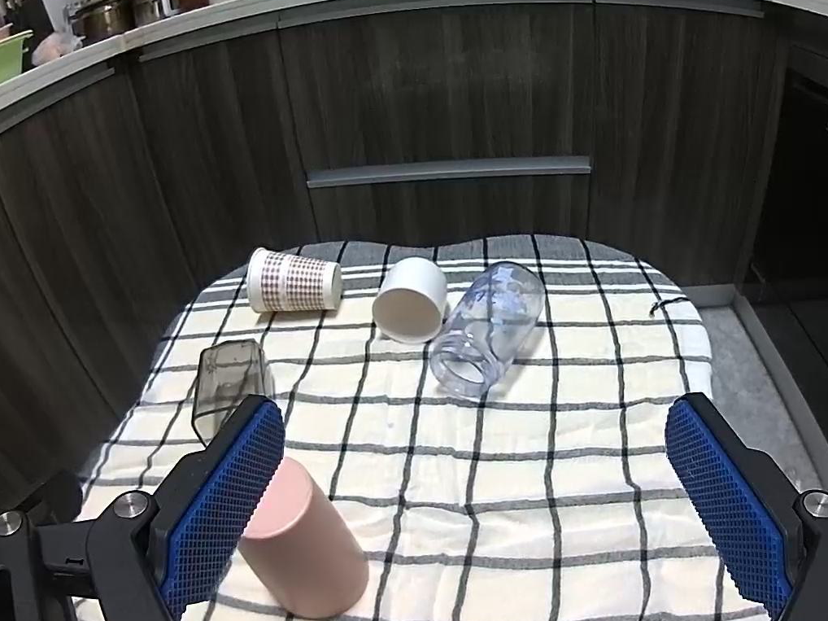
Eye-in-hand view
Q: If detections are sorted by top-left-origin y in ascending order, which comes first, the white cup located at (410, 302) or the pink cup located at (297, 544)?
A: The white cup
Q: Treated as a south-up map, would the pink cup located at (297, 544) lie to the north of the patterned paper cup located at (279, 283)?
A: Yes
